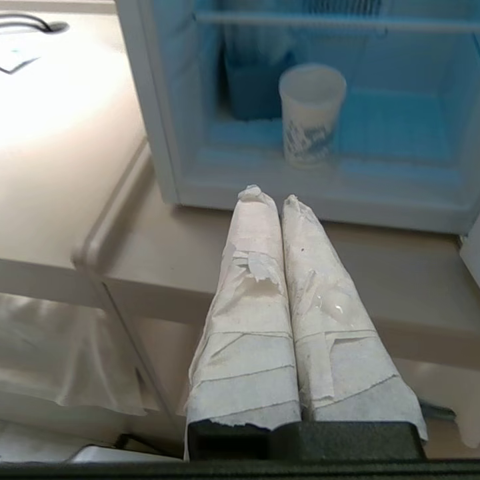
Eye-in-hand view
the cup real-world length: 11.0 cm.
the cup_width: 6.0 cm.
